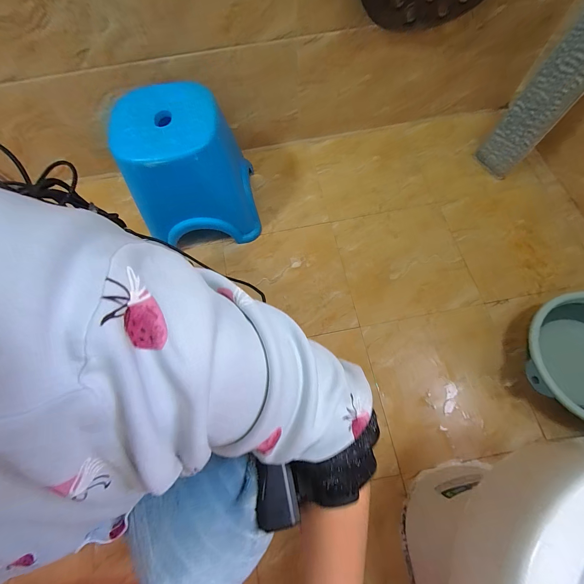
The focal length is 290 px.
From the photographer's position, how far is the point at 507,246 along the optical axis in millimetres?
750

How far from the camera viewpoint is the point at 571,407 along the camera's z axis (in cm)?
49.9

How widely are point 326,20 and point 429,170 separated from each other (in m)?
0.468

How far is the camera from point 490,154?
2.677ft

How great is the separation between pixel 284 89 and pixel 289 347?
827 mm

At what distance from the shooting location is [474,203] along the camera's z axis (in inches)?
31.51

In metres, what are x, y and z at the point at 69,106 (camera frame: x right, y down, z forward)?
(-0.557, -0.464, 0.718)

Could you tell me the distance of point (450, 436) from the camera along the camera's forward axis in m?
0.595

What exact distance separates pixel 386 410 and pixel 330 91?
33.32 inches

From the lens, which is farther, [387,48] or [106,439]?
[387,48]

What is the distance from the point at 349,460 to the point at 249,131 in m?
0.913

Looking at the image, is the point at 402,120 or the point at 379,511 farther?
the point at 402,120

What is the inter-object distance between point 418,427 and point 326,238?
0.495 meters

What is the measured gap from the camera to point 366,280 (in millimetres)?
724

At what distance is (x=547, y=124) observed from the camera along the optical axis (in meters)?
0.696

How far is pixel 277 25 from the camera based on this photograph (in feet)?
2.137

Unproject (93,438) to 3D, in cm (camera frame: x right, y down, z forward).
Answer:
(-7.6, 5.6, 10.9)

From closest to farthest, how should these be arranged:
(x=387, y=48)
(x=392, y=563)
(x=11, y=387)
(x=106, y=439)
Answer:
(x=11, y=387) → (x=106, y=439) → (x=392, y=563) → (x=387, y=48)

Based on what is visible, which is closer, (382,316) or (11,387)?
(11,387)

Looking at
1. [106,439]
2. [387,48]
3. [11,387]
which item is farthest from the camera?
[387,48]

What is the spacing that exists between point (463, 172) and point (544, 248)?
0.985 feet

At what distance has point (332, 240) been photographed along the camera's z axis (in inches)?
30.56

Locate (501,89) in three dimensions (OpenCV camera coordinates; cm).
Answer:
(64.4, -62.1, 88.1)
